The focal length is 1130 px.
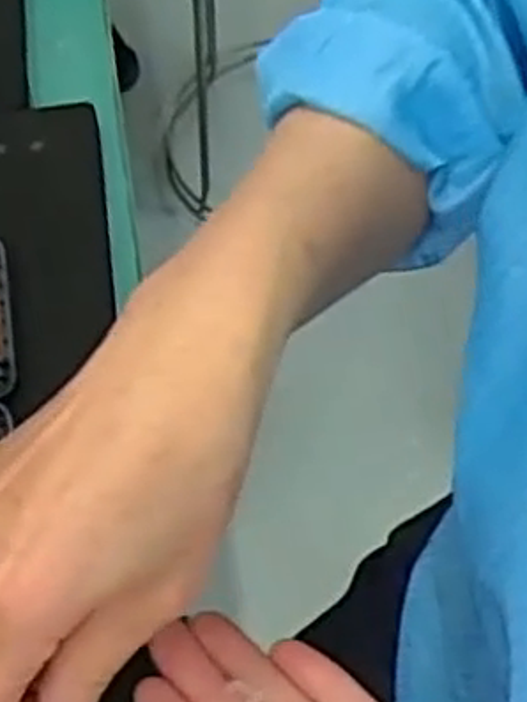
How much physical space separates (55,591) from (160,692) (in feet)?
0.268

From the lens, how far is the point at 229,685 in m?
0.360

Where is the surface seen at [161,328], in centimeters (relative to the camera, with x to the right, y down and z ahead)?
(-2.9, -0.6, 32.3)

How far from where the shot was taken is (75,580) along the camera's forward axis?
29.6 cm

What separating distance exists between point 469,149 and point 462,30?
4.6cm

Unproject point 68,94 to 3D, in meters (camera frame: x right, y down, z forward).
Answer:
(-0.092, -0.120, 0.530)

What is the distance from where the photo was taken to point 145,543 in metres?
0.303

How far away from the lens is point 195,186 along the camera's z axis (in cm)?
137.8

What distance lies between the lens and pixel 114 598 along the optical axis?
30.4 cm

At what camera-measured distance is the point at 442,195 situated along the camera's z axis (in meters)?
0.400

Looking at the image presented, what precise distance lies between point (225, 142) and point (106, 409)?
1.259 meters

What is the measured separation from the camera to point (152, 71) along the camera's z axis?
143.7cm

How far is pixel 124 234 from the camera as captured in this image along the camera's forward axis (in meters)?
0.492

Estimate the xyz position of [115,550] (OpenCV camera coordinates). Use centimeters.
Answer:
(-4.0, 5.4, 30.0)

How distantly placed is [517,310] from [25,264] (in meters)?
0.220

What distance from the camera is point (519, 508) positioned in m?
0.312

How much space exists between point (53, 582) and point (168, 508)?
1.46 inches
